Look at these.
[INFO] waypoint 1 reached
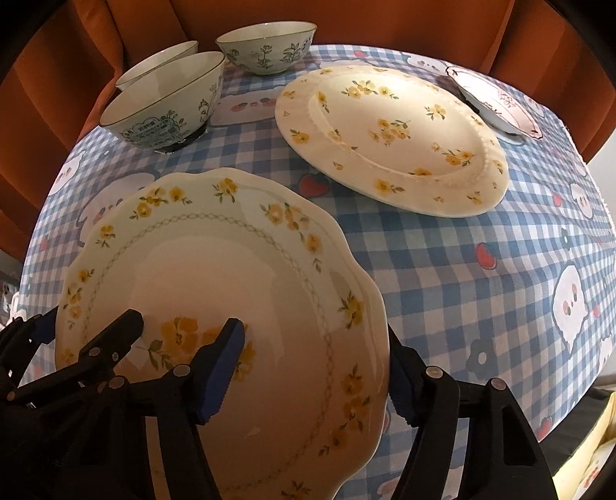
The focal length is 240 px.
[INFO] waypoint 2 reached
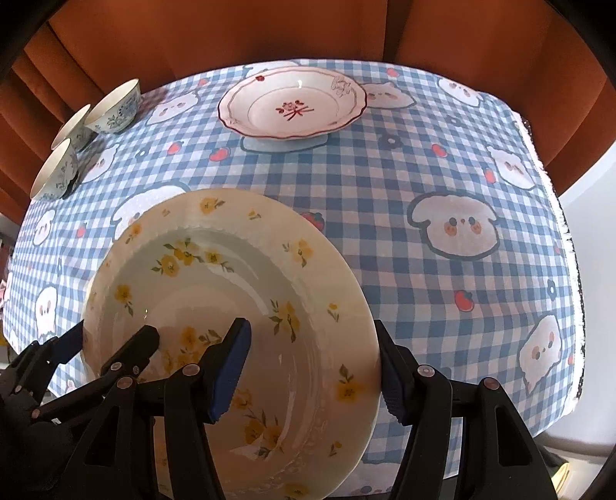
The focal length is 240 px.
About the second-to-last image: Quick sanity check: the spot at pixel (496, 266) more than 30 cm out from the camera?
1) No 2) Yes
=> 1)
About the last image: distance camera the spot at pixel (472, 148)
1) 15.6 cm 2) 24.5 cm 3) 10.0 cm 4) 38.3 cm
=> 2)
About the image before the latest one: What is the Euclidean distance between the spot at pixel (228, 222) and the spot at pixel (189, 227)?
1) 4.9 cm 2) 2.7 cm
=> 2)
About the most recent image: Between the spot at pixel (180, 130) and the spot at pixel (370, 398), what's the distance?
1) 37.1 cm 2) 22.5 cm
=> 1)
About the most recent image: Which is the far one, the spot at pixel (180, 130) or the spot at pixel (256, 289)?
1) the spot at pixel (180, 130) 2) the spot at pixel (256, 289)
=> 1)
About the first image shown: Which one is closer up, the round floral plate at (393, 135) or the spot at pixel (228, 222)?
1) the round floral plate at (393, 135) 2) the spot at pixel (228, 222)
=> 2)
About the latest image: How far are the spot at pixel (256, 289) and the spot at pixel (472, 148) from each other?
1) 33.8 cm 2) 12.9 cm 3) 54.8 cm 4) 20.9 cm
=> 1)
